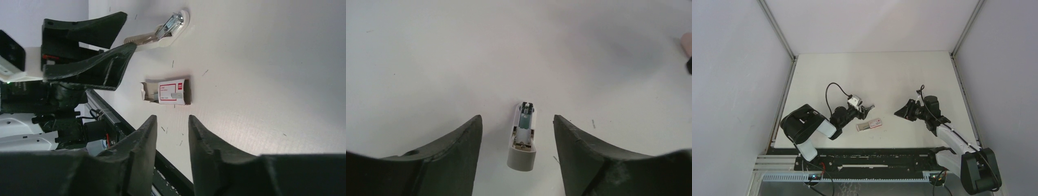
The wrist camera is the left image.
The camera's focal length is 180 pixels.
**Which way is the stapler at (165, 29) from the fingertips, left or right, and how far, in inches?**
Should be 0.4 in left.

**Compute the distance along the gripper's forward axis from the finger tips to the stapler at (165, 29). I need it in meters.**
Something like 0.176 m.

